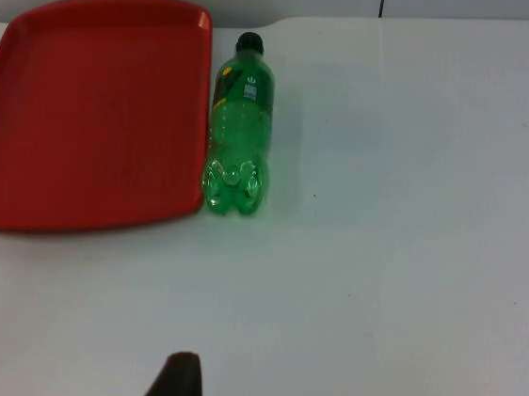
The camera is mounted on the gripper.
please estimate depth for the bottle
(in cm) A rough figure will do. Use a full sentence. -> The distance between the lens and the bottle is 51 cm.
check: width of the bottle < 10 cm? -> yes
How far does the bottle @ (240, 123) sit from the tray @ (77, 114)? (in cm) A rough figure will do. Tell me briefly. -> Straight-line distance, the tray to the bottle: 21 cm.
